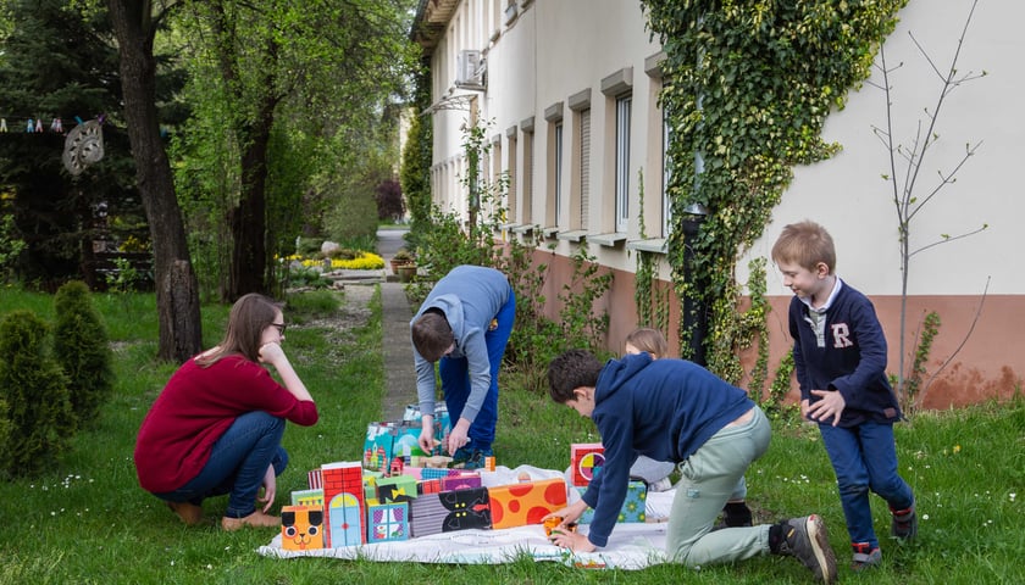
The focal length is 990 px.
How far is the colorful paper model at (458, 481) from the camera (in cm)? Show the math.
Edges: (440, 483), (481, 479)
True size ≈ 22.7 cm
Apparent size = √((481 − 440)² + (483 − 479)²) = 41 px
Distance from the camera = focal length × true size ÷ apparent size = 990 × 22.7 ÷ 41 = 548.1 cm
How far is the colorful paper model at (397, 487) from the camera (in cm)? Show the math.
Edges: (376, 491), (417, 487)
True size ≈ 21.6 cm
Apparent size = √((417 − 376)² + (491 − 487)²) = 41 px
Distance from the camera = focal length × true size ÷ apparent size = 990 × 21.6 ÷ 41 = 521.6 cm
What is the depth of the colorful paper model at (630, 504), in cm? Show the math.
Edges: (577, 490), (647, 488)
True size ≈ 38.5 cm
Apparent size = √((647 − 577)² + (490 − 488)²) = 70 px
Distance from the camera = focal length × true size ÷ apparent size = 990 × 38.5 ÷ 70 = 544.5 cm
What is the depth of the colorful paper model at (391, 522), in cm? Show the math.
Edges: (367, 522), (409, 522)
True size ≈ 21.5 cm
Apparent size = 409 − 367 = 42 px
Distance from the camera = focal length × true size ÷ apparent size = 990 × 21.5 ÷ 42 = 506.8 cm
